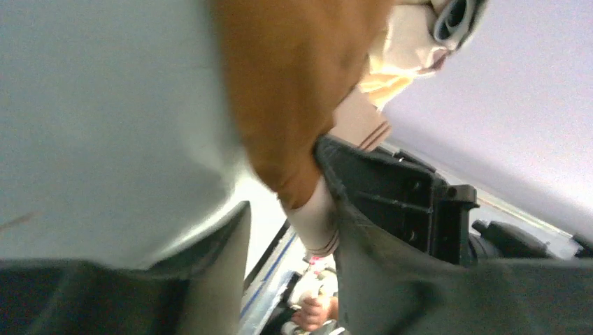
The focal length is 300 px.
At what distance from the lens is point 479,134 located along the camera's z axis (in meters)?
0.682

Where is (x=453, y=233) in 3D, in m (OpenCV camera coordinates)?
(0.089, 0.038, 0.172)

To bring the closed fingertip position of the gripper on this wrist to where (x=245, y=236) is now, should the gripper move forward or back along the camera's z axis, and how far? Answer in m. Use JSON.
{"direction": "back", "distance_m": 0.026}

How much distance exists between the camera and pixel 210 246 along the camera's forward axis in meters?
0.088

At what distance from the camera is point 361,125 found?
0.166m

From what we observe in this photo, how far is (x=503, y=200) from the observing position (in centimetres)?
77.6

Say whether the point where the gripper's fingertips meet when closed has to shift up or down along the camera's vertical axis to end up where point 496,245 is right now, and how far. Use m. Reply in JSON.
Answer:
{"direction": "down", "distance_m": 0.045}

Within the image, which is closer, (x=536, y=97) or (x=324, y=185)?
(x=324, y=185)

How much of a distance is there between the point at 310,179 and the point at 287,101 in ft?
0.138

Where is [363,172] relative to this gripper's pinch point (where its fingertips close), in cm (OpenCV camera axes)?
(3.7, -1.6, 1.2)

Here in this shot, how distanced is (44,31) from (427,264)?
83mm

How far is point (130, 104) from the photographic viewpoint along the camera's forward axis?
0.211ft

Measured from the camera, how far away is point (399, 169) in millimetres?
174

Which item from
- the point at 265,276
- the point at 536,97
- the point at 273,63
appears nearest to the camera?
the point at 273,63

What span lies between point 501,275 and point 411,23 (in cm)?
25.1

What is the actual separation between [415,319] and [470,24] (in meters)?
0.275

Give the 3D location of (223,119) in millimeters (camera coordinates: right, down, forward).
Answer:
(-26, -16, 102)

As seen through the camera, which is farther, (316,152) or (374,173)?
(374,173)

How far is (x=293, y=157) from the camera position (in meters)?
0.126

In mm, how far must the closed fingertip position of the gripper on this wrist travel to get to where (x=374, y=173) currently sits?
49

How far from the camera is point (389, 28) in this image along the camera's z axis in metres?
0.226

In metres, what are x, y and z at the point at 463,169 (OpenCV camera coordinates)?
(0.427, 0.003, 0.776)

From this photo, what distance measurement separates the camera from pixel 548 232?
740 millimetres

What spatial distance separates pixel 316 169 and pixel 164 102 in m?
0.083

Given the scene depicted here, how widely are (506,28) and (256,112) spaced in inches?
23.32

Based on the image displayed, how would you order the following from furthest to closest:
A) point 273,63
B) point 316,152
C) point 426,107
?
point 426,107 > point 316,152 > point 273,63
